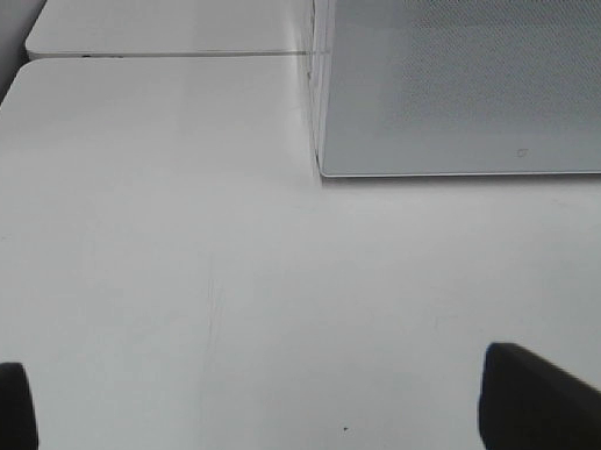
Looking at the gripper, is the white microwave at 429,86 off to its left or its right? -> Right.
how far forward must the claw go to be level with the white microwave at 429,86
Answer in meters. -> 0.381 m.
